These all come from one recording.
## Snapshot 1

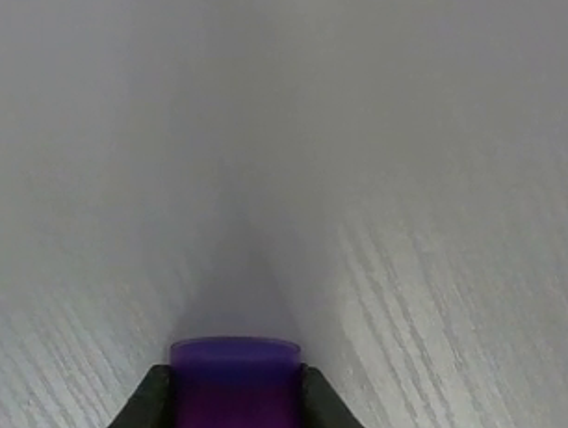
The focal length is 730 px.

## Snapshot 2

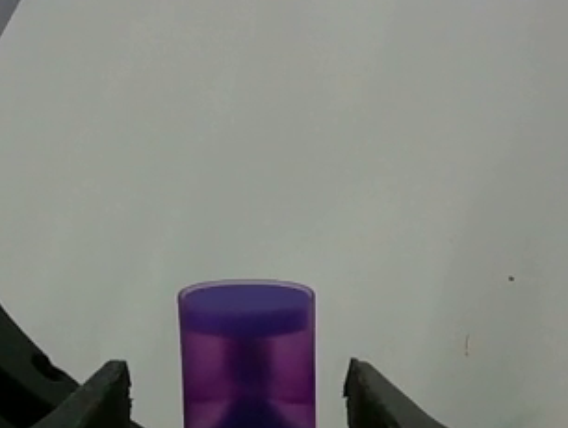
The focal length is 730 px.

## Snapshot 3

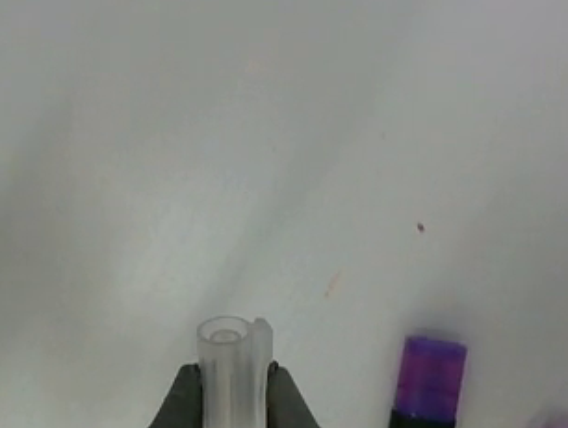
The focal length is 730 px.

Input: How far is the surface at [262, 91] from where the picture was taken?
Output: 33.0 centimeters
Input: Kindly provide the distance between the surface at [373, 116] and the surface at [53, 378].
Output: 18.8 centimeters
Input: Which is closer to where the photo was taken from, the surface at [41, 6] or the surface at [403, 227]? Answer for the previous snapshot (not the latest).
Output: the surface at [403, 227]
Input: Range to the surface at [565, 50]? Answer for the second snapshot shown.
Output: 47.9 centimeters
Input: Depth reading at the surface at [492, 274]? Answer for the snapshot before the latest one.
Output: 40.8 centimeters
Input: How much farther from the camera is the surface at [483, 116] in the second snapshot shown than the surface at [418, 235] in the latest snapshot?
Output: 15.4 centimeters
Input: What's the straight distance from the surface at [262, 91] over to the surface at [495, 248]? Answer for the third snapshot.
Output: 12.2 centimeters
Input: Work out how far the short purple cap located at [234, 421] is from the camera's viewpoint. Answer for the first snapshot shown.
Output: 13.5 centimeters
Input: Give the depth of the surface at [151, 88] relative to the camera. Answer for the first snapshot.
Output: 14.4 centimeters
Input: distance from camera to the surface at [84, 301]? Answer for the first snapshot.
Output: 14.9 centimeters
